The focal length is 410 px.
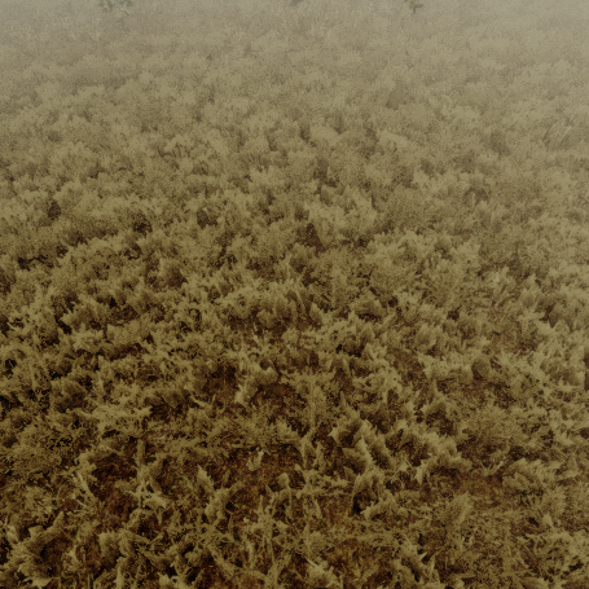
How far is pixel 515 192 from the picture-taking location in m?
5.90

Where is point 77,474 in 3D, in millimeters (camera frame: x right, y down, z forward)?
(-1964, 1591, 3781)

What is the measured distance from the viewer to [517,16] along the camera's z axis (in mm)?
11067

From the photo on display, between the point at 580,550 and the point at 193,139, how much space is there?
24.5ft

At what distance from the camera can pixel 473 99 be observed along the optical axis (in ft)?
24.7

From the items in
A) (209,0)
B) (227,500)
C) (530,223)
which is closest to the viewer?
(227,500)

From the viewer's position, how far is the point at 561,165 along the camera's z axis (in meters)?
6.76

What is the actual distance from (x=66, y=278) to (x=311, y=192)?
12.6 ft

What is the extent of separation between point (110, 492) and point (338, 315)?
291 centimetres

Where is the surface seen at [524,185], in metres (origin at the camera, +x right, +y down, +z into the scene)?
(3.13, -1.52, 5.80)

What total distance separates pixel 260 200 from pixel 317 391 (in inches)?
136

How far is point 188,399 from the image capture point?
4.46 m

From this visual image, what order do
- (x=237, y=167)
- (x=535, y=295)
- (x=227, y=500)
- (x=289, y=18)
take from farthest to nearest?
(x=289, y=18) > (x=237, y=167) > (x=535, y=295) > (x=227, y=500)

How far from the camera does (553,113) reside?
7.51m

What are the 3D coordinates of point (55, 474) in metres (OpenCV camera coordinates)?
(-2.26, 1.66, 3.94)

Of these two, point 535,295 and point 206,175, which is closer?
point 535,295

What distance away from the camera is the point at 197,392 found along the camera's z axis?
4.41 metres

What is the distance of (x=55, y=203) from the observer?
670cm

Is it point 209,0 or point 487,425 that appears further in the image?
point 209,0

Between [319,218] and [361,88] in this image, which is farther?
[361,88]

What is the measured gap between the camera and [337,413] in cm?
436

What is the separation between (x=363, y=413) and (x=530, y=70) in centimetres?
833

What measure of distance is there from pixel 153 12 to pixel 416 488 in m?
15.6
